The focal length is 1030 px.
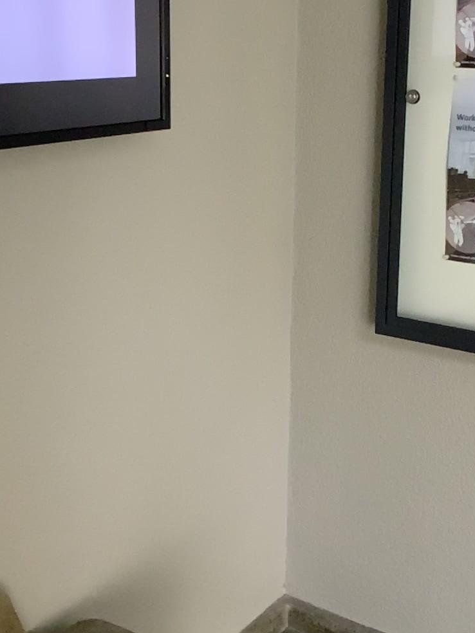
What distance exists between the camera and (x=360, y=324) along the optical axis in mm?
2490

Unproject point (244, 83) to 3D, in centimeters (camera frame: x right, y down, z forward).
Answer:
(2, -53, 229)

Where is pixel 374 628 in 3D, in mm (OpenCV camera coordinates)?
(351, 791, 2668)

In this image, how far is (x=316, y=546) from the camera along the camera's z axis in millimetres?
2738

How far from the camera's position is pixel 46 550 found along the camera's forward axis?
6.65ft

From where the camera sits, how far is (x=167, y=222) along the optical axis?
7.05 feet

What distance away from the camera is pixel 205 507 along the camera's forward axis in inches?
96.9

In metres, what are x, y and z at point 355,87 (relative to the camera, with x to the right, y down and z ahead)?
(0.27, -0.53, 2.34)

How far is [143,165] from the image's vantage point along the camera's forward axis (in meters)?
2.05

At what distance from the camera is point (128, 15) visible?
5.91 ft

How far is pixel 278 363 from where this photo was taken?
2.62 meters

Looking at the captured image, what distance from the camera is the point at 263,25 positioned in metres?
2.31

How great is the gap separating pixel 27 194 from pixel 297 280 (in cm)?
94
